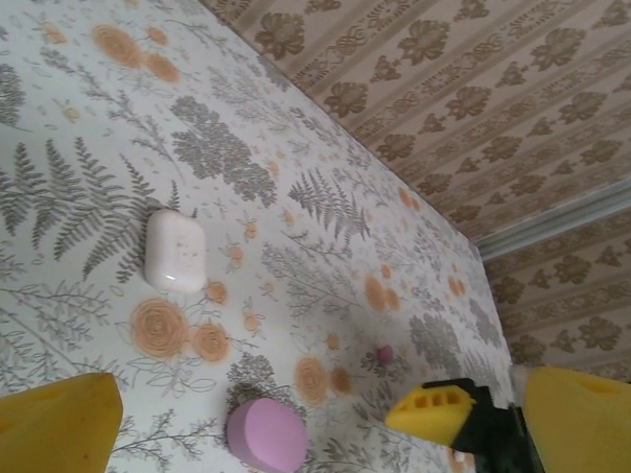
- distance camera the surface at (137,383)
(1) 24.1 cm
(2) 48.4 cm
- 1
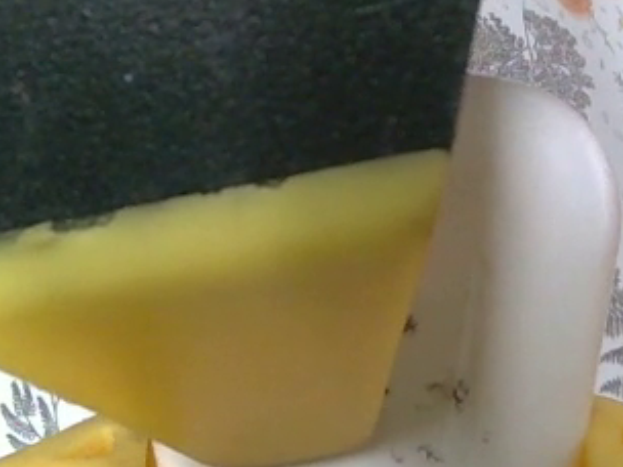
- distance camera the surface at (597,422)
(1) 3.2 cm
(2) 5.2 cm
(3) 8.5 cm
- 3
